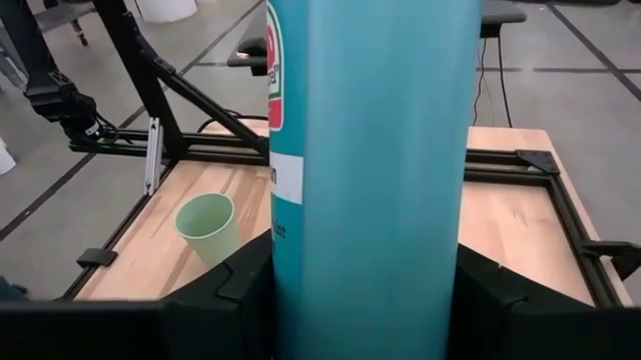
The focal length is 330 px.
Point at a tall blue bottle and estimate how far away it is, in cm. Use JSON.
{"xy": [377, 60], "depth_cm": 5.9}
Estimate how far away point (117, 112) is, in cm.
249.2
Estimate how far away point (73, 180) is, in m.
1.984
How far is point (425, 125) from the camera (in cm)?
6.2
